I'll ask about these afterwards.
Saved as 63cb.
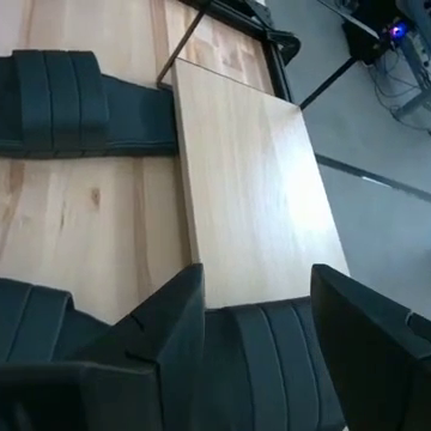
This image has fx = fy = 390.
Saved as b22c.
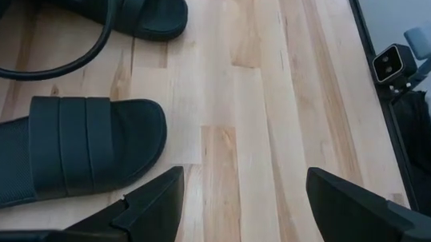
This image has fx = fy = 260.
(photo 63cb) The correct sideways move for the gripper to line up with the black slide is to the left.
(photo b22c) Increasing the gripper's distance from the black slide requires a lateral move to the right.
